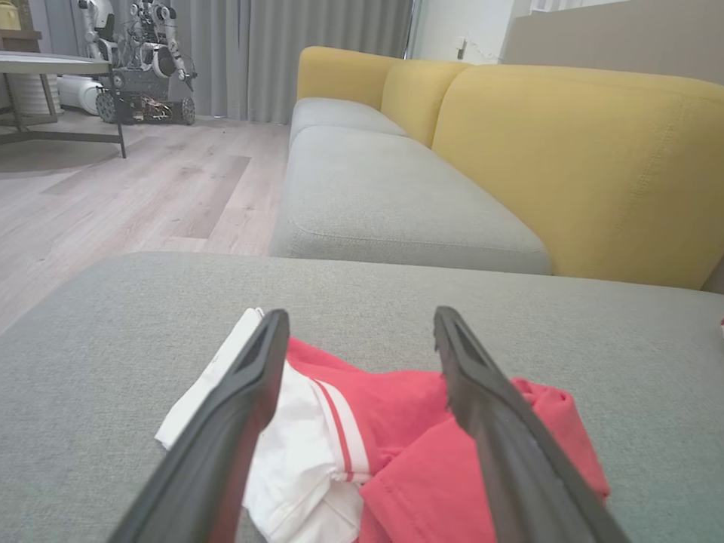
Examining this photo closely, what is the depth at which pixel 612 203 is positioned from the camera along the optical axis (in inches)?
27.42

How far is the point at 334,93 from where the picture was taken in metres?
2.782

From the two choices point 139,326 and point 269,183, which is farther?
point 269,183

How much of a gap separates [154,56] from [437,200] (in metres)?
3.045

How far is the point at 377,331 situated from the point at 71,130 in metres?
2.982

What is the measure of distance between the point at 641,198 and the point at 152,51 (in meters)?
3.379

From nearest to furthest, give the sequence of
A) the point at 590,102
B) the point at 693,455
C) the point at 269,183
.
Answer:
the point at 693,455 → the point at 590,102 → the point at 269,183

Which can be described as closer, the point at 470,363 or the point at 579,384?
the point at 470,363

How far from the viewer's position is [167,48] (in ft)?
9.282

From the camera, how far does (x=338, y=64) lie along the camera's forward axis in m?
2.699

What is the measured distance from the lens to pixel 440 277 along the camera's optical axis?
0.498m

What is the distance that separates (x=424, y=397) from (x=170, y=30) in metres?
3.536

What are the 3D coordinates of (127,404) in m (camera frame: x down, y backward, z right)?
(0.097, -0.259, -0.171)

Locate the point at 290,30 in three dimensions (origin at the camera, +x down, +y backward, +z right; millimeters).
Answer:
(-2109, -3261, -621)

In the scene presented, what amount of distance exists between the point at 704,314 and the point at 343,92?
272.1 centimetres

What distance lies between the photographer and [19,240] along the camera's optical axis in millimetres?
1136

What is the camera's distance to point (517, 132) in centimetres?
101.4

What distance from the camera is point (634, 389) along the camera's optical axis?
1.096ft

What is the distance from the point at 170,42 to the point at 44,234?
2.358 metres

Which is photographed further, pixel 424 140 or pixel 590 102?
pixel 424 140

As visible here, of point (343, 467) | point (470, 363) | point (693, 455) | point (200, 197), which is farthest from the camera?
point (200, 197)

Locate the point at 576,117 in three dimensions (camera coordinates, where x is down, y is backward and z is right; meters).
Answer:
(-0.336, -0.806, 0.468)

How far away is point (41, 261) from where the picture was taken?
105.5 cm
